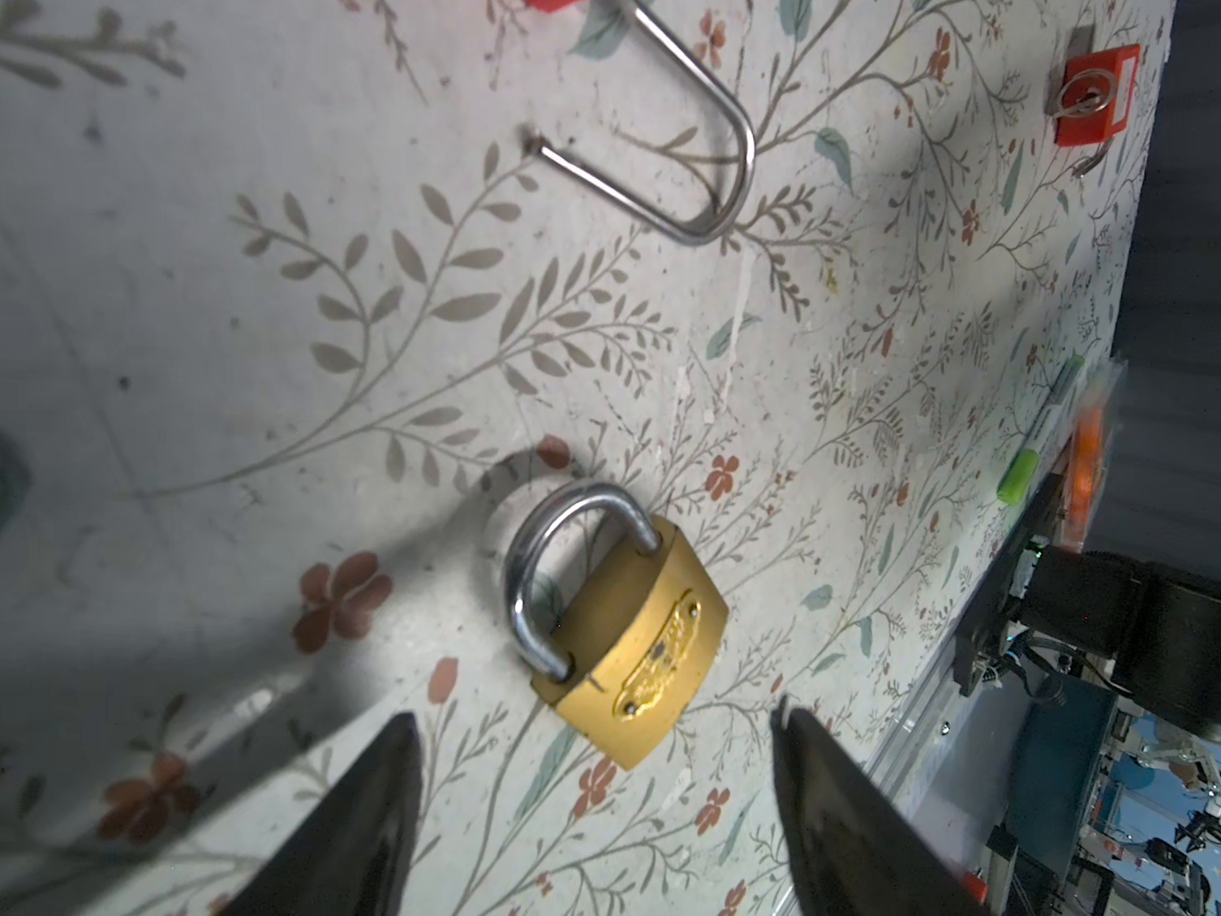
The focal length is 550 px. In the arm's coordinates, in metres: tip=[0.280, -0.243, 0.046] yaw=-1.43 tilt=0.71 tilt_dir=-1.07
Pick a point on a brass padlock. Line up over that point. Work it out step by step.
Brass padlock: pixel (642, 650)
Going straight down, the gripper lands at: (495, 650)
Error right in the image ≈ 0.027 m
Error up in the image ≈ -0.003 m
Image right, in the arm's axes = (cos(yaw), sin(yaw)) = (cos(-1.43), sin(-1.43)) = (0.140, -0.990)
Image up, in the arm's axes = (-sin(yaw), cos(yaw)) = (0.990, 0.140)
Move = error right * image right + error up * image up = 0.027 * (0.140, -0.990) + (-0.003) * (0.990, 0.140) = (0.001, -0.027) m
Target = tip + move = (0.280, -0.243) + (0.001, -0.027) = (0.281, -0.270) m
Length of the move = sqrt(0.001^2 + (-0.027)^2) = 0.027 m
Lined up to begin with (within 0.02 m)? 0.027 >= 0.02, so no
